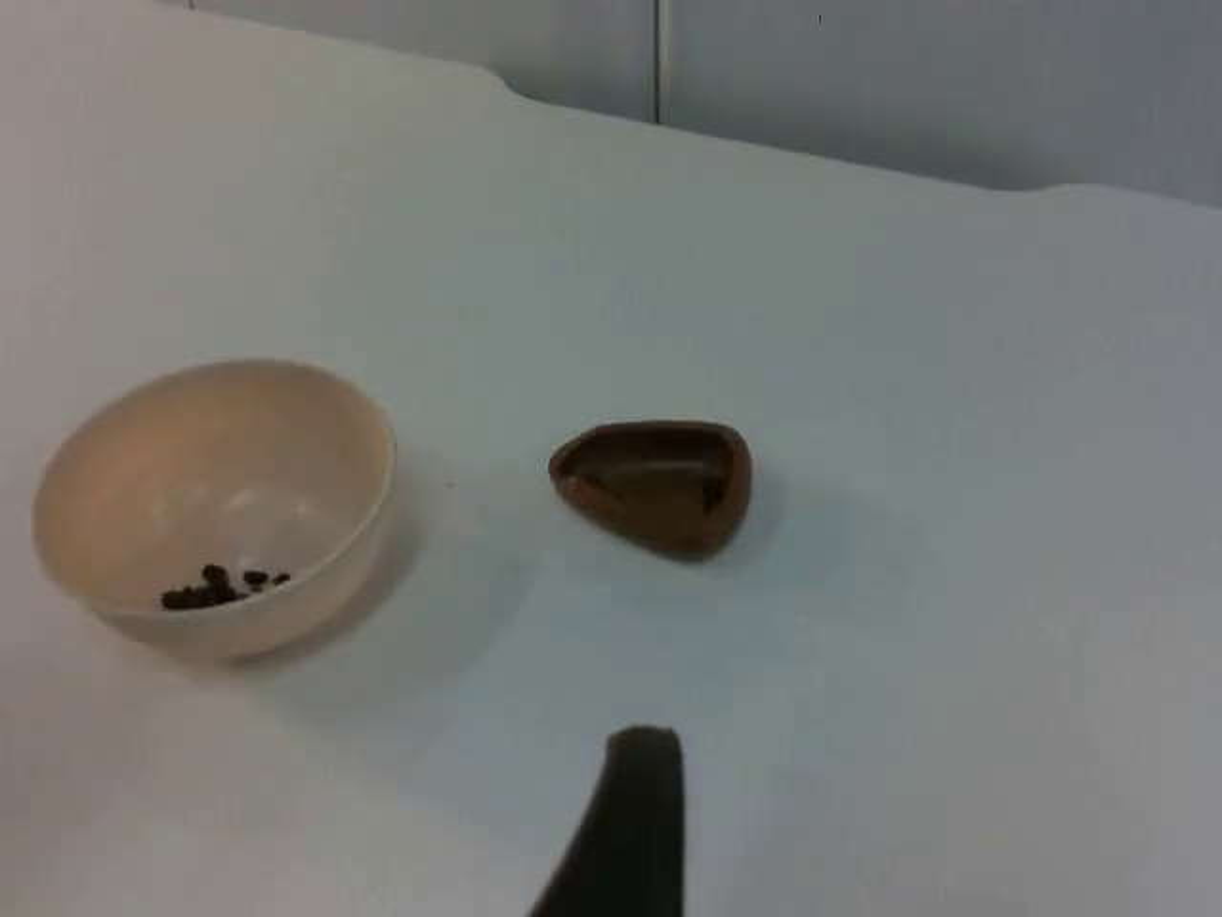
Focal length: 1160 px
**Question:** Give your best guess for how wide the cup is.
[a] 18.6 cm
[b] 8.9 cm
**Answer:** [b]

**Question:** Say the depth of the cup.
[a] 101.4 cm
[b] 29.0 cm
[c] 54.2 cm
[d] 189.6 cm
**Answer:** [c]

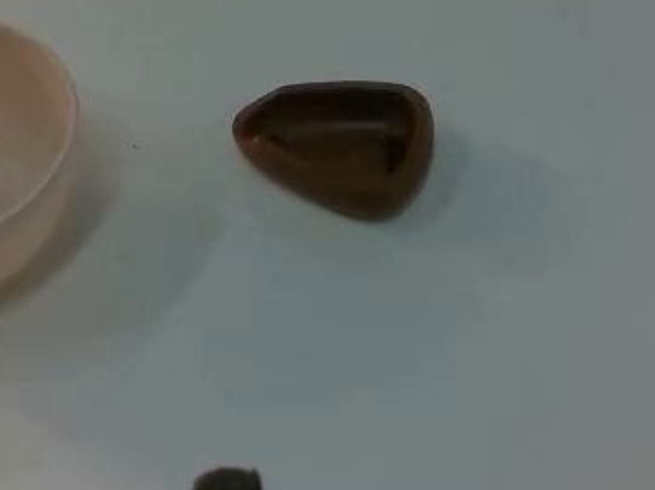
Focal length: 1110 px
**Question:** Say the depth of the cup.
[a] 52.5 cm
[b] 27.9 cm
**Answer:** [a]

